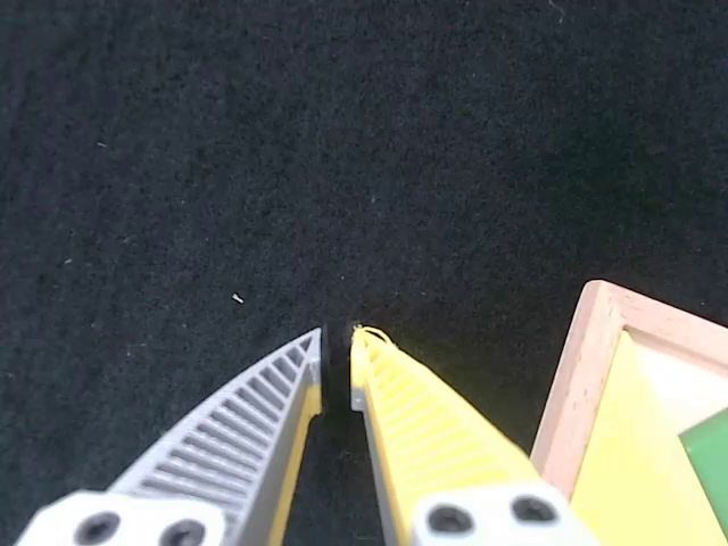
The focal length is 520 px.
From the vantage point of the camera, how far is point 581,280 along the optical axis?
14.9 centimetres

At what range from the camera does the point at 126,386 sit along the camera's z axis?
13.6cm

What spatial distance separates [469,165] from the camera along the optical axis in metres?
0.149

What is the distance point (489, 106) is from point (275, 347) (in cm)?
9.2

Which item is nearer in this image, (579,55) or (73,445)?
(73,445)

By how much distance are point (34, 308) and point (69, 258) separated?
0.051 ft

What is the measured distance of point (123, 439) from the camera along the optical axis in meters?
0.134

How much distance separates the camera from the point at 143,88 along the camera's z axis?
5.61 inches

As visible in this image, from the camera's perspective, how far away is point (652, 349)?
0.462 feet

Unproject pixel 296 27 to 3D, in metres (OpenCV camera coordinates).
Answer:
(-0.016, -0.068, 0.148)

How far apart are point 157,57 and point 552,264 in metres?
0.125

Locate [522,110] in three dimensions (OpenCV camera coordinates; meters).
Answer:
(0.050, -0.045, 0.152)

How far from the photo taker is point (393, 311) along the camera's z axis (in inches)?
5.64

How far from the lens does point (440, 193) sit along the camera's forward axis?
0.148 meters

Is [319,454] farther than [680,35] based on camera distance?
No

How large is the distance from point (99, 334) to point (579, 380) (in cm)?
12.7

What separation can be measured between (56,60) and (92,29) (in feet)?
0.043

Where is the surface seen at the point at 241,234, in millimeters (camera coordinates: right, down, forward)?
(-30, -9, 142)

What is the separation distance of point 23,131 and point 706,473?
8.07 inches

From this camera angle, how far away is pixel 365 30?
150mm
